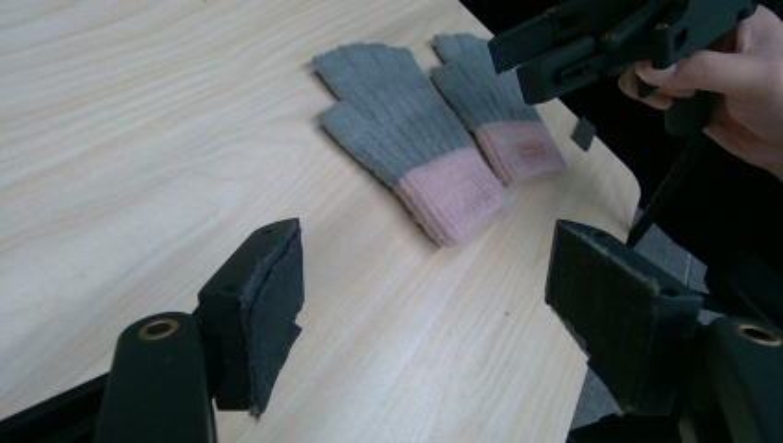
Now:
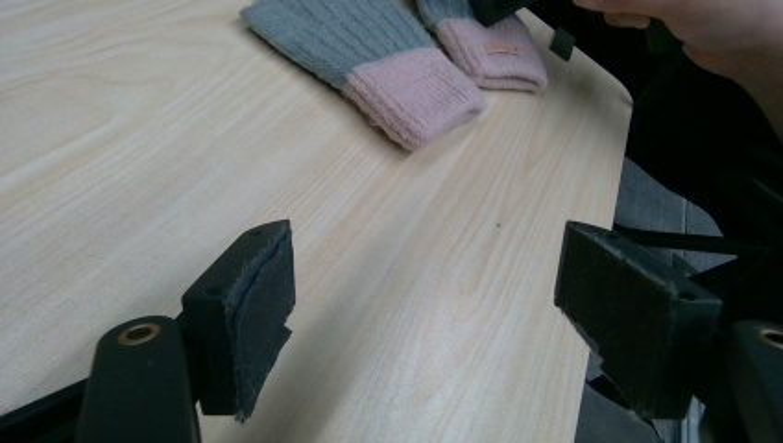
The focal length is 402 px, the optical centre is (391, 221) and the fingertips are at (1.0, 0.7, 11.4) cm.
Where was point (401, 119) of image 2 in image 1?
[439, 223]
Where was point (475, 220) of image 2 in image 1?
[488, 308]
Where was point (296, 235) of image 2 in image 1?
[348, 317]
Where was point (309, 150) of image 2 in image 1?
[362, 241]
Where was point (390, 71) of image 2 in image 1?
[434, 176]
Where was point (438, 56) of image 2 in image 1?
[474, 157]
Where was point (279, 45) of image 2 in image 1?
[347, 145]
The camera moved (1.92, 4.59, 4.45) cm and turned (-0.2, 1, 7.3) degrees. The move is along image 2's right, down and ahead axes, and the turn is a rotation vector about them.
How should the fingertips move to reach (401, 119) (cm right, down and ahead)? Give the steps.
Same point in image 1: (439, 223)
Lens distortion: small
With the camera's turn undone = (439, 223) rotated by (0.2, -1, -7.3) degrees = (432, 216)
Parallax in y = 216 - 119 = 97 px
Pixels from centre = 216 - 221 = -5 px
Depth = (focal length · move down - pixels from centre · move ahead) / parallax = (402 · 4.59 - (-5) · 4.45) / 97 = (1845.18 - (-22.25)) / 97 = 1867.43 / 97 = 19.3 cm
Right of the camera = (x - centre x) · depth / focal length = (401 - 391) · 19.3 / 402 = 0.5 cm
Down from the camera = (y - centre y) · depth / focal length = (119 - 221) · 19.3 / 402 = -4.9 cm
Offset = (right, down, depth) - fingertips = (0.5, -4.9, 19.3) - (1.0, 0.7, 11.4) = (-0.5, -5.6, 7.9) cm
Between the fingers? no
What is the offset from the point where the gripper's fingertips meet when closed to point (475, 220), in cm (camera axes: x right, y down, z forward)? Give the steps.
Same point in image 1: (488, 308)
Lens distortion: small
With the camera's turn undone = (488, 308) rotated by (0.2, -1, -7.3) degrees = (491, 294)
Parallax in y = 294 - 220 = 74 px
Pixels from centre = 294 - 221 = 73 px
Depth = (focal length · move down - pixels from centre · move ahead) / parallax = (402 · 4.59 - 73 · 4.45) / 74 = (1845.18 - 324.85) / 74 = 1520.33 / 74 = 20.5 cm
Right of the camera = (x - centre x) · depth / focal length = (475 - 391) · 20.5 / 402 = 4.3 cm
Down from the camera = (y - centre y) · depth / focal length = (220 - 221) · 20.5 / 402 = -0.1 cm
Offset = (right, down, depth) - fingertips = (4.3, -0.1, 20.5) - (1.0, 0.7, 11.4) = (3.3, -0.8, 9.1) cm
Between the fingers? no
